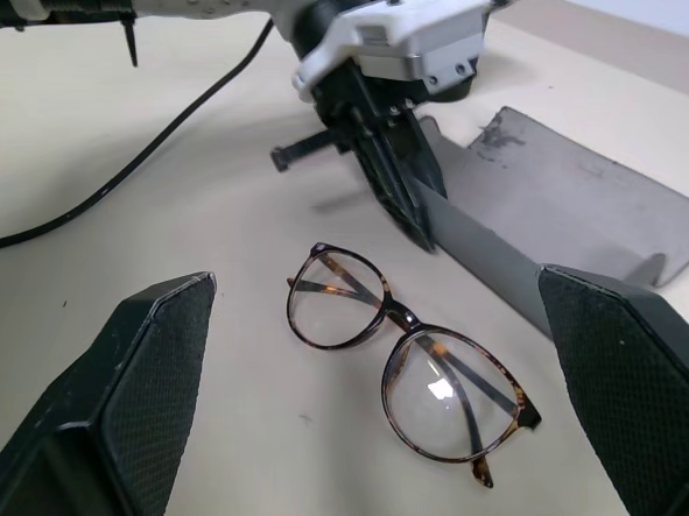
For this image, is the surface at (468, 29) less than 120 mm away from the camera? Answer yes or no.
no
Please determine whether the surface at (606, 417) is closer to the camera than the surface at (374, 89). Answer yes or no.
yes
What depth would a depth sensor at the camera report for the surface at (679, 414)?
62 mm
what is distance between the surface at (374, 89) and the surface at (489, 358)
137 mm
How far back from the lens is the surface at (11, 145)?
336 mm
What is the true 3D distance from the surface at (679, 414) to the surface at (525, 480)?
120 mm
